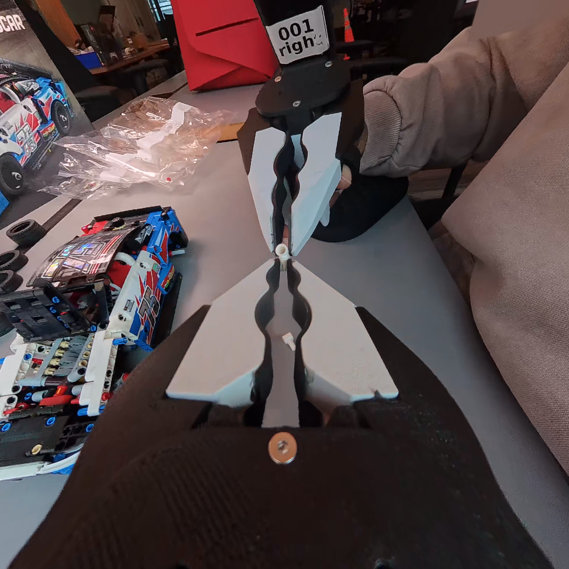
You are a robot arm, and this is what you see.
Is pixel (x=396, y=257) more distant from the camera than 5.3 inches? yes
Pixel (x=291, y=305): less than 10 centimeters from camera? no
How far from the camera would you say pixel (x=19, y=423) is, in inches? approx. 6.5 inches
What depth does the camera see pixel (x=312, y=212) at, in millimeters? approx. 143 millimeters
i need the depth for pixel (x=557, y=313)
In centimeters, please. approx. 13.7 centimeters
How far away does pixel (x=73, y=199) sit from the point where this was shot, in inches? approx. 18.8 inches
